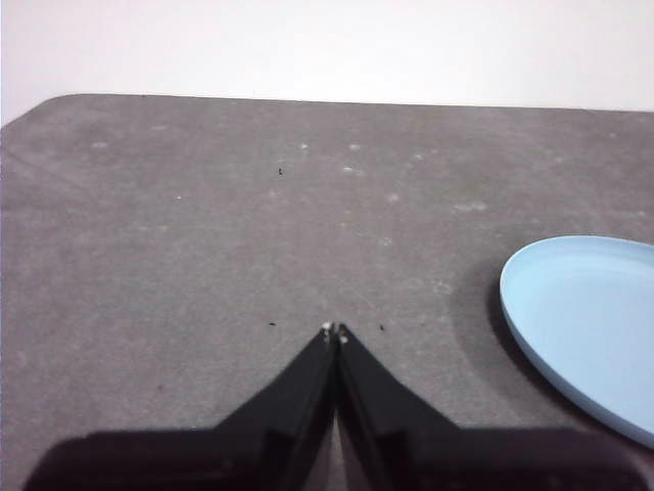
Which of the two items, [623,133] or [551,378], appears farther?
[623,133]

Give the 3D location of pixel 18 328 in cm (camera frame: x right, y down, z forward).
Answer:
(-19.6, 5.1, 28.9)

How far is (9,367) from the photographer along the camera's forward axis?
264 millimetres

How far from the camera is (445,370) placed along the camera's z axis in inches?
11.12

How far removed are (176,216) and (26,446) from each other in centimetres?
22.9

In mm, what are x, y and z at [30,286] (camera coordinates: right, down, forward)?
(-211, 28, 323)

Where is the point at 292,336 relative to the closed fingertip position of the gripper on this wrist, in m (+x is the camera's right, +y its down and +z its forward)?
(-0.027, 0.031, 0.166)

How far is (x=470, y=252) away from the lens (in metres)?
0.40

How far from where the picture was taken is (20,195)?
433 millimetres

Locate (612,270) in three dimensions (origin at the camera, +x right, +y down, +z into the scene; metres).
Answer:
(0.222, 0.019, 0.373)

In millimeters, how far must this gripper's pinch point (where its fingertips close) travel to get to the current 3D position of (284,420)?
53

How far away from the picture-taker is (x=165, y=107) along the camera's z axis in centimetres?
67.4

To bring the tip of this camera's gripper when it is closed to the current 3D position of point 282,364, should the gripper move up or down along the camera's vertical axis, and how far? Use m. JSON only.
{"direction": "down", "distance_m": 0.044}

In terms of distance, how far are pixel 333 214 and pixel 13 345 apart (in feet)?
0.87

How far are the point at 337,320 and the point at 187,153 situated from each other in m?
0.32

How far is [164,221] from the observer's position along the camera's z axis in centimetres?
40.7

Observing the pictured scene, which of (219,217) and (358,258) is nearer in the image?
(358,258)

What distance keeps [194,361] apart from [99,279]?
0.368 feet

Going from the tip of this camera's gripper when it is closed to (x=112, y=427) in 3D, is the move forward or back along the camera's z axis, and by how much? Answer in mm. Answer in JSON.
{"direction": "forward", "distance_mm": 104}

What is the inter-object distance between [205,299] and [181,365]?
61 millimetres

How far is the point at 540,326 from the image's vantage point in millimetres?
314

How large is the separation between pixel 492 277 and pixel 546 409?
124 mm

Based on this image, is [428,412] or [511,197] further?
[511,197]

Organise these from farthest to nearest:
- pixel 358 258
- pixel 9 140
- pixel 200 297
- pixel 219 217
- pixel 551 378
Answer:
pixel 9 140
pixel 219 217
pixel 358 258
pixel 200 297
pixel 551 378

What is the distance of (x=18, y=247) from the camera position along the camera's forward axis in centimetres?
36.3

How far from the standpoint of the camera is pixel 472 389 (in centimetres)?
27.2

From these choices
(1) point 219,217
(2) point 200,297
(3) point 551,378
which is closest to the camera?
(3) point 551,378
